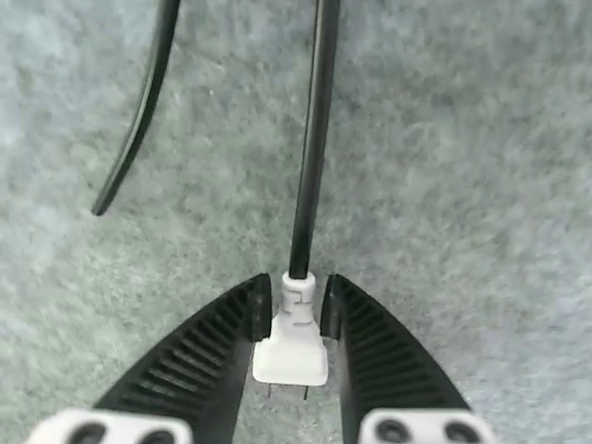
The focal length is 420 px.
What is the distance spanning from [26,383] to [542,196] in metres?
0.184

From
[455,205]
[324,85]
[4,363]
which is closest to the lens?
[324,85]

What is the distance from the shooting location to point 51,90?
0.109 m

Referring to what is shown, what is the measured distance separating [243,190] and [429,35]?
0.063 metres

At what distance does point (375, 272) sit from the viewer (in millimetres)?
131

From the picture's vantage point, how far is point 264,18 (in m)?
0.102

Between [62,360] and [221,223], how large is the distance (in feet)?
0.262

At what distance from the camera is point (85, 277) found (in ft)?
0.433

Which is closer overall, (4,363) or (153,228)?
(153,228)

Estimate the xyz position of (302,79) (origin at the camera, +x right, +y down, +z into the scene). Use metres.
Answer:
(-0.001, -0.037, 0.107)

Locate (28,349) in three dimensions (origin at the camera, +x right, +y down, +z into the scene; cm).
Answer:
(-9.6, 4.4, 14.4)

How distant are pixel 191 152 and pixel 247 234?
29mm

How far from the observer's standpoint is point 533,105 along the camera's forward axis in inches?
4.32

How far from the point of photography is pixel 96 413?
0.073m

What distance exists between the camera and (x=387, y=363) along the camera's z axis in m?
0.093

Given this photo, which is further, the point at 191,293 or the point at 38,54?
the point at 191,293

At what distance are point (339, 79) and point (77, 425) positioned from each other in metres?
0.093

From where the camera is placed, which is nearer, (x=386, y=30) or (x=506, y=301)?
(x=386, y=30)

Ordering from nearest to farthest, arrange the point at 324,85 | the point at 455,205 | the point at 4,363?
the point at 324,85 < the point at 455,205 < the point at 4,363

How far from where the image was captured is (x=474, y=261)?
129 millimetres

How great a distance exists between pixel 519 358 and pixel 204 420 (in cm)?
11.5

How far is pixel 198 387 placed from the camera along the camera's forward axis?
8.5 centimetres

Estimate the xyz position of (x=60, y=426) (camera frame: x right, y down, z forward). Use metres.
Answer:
(-0.041, 0.034, 0.070)
